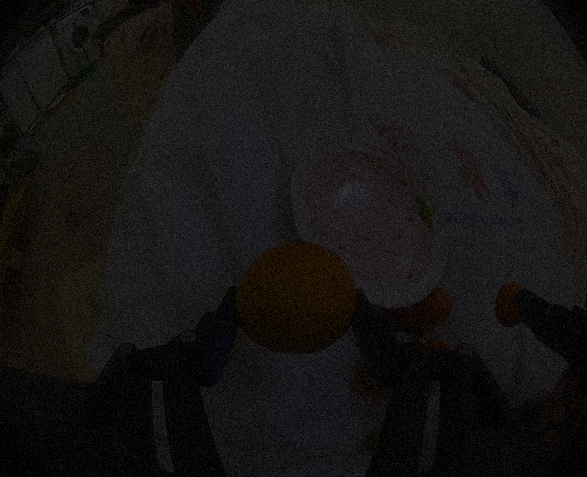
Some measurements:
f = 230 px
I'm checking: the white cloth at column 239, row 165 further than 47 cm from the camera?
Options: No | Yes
No
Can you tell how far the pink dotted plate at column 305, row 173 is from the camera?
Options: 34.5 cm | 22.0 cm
22.0 cm
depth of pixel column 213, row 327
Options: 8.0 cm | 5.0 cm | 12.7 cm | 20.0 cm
8.0 cm
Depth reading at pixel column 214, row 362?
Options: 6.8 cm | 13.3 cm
6.8 cm
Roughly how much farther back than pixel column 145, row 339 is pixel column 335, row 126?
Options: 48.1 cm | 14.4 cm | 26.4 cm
14.4 cm
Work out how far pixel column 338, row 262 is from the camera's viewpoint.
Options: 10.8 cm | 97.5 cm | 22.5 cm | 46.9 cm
10.8 cm
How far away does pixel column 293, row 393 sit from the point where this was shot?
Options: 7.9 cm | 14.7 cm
14.7 cm
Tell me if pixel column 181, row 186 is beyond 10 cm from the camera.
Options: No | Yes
Yes
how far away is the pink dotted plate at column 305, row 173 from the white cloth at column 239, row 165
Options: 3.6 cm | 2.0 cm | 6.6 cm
6.6 cm
